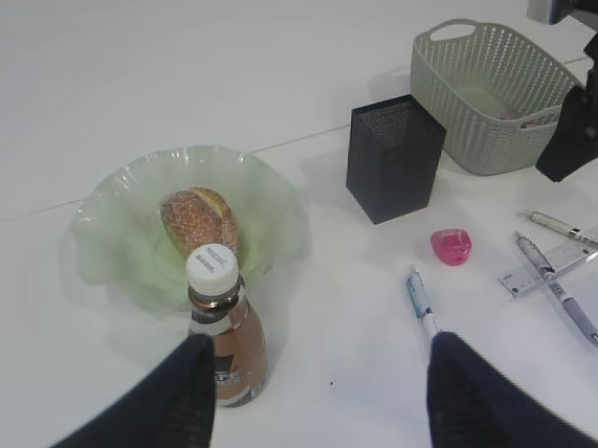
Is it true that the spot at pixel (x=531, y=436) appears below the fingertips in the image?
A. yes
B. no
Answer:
A. yes
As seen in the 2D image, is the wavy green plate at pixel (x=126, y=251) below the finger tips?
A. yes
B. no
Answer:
B. no
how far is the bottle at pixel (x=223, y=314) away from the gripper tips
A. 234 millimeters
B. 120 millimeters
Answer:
A. 234 millimeters
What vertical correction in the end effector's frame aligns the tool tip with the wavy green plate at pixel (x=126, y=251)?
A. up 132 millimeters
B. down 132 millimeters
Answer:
B. down 132 millimeters
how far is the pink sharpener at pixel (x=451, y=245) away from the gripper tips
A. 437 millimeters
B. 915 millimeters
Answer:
A. 437 millimeters
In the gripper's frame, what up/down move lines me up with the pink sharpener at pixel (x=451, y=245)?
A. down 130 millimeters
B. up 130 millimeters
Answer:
A. down 130 millimeters
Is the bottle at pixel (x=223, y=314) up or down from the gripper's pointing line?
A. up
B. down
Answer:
B. down
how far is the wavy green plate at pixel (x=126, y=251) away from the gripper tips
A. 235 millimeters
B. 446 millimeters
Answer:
B. 446 millimeters
